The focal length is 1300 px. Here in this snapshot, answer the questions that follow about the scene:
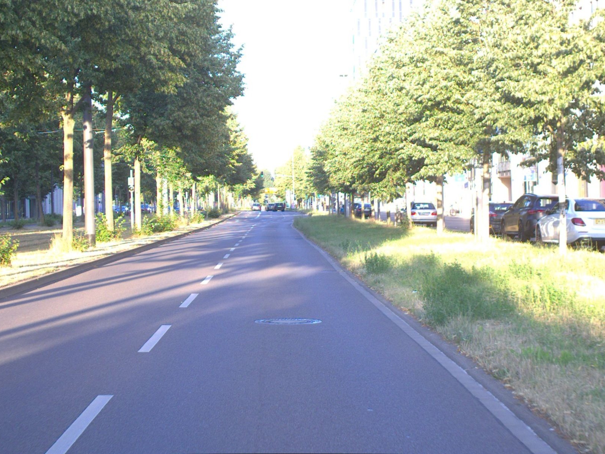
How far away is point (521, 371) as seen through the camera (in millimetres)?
10708

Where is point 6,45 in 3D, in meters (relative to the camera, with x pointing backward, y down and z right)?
(-25.42, -3.55, -5.83)

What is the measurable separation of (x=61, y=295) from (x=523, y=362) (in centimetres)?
1243

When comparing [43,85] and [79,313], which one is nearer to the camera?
[79,313]

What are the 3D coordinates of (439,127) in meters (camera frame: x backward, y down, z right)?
(-38.29, -2.92, 4.04)

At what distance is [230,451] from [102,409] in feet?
6.12

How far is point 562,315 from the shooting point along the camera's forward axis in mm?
14628

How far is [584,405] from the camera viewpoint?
894 cm

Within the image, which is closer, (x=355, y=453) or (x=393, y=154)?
(x=355, y=453)

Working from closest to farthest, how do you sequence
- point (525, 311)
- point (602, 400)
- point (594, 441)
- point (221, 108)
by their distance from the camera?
point (594, 441), point (602, 400), point (525, 311), point (221, 108)

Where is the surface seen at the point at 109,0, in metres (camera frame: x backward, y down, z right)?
(-26.10, -4.53, -3.89)

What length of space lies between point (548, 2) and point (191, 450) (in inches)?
837

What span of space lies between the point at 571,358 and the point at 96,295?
40.3 ft

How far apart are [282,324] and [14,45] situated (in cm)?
1142

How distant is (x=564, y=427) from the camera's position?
8491mm

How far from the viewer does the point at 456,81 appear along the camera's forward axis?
37282mm

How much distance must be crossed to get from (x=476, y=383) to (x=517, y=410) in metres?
1.62

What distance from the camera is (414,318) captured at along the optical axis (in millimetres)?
17055

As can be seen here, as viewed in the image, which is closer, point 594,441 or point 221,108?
point 594,441

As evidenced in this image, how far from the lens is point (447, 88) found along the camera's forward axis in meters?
36.8

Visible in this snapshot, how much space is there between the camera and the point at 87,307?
63.3 feet

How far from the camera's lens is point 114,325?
1660 centimetres

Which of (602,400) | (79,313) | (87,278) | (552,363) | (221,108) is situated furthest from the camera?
(221,108)
